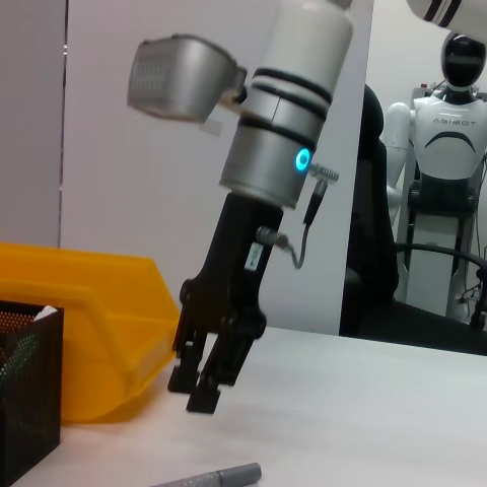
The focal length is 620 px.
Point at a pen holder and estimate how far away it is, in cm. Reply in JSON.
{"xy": [30, 344], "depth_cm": 42.9}
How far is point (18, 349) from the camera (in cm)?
41.6
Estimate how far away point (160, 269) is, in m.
0.873
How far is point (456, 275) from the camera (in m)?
2.552
